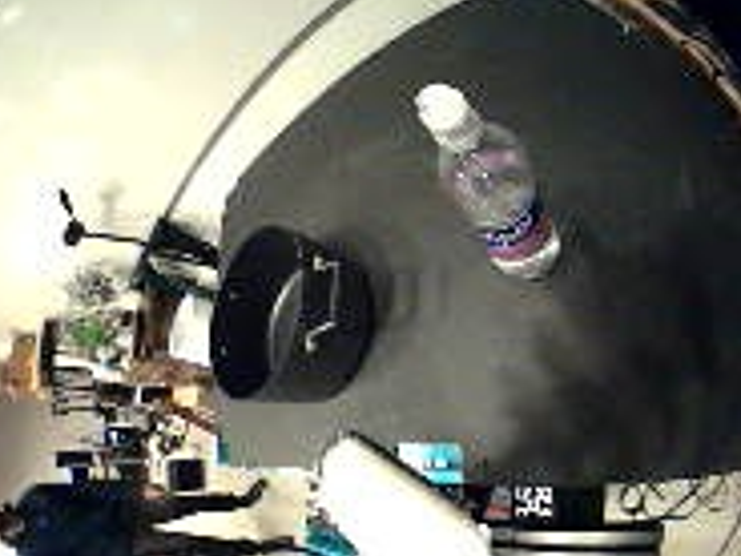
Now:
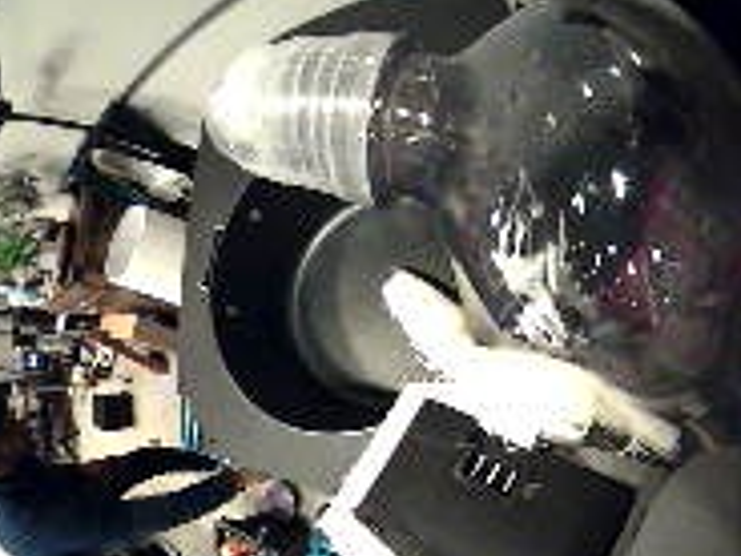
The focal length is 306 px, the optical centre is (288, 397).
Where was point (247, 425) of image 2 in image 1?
[258, 435]
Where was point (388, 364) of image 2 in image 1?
hidden
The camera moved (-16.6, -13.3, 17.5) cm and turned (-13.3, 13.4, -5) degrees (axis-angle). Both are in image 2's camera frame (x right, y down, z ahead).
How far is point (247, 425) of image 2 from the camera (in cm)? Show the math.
Same point in image 1: (258, 435)
Lens distortion: small
With the camera's turn undone = (258, 435) rotated by (13.3, -13.4, 5) degrees = (182, 357)
Parallax in y = 357 - 425 = -68 px
Pixels from centre = 357 - 397 = -40 px
Depth = (focal length * move down - pixels from centre * move ahead) / parallax = (306 * (-13.3) - (-40) * 17.5) / (-68) = (-4069.8 - (-700)) / (-68) = -3369.8 / (-68) = 49.6 cm
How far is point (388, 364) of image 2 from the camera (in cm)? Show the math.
Same point in image 1: hidden, so can't triangulate
Depth ~ 28.8 cm
